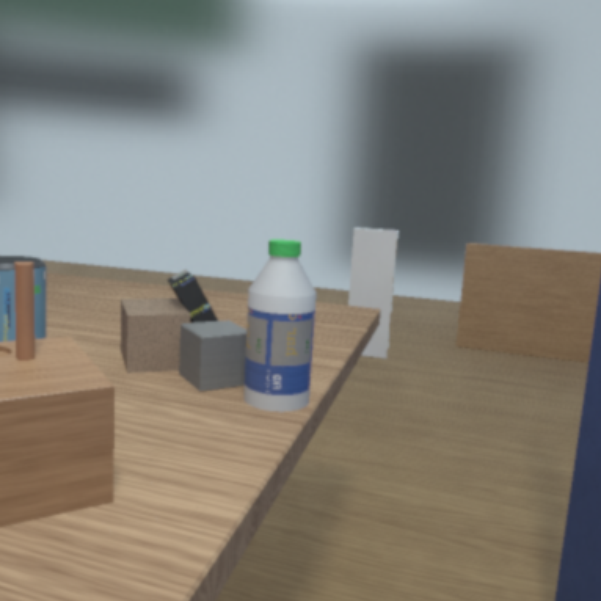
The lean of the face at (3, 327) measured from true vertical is 0°.
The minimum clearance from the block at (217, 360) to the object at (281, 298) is 0.012 meters.
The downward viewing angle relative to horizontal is 11°.
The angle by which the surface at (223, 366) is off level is 90°.
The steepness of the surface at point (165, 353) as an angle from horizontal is 90°.
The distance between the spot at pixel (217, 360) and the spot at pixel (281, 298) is 0.104 meters.
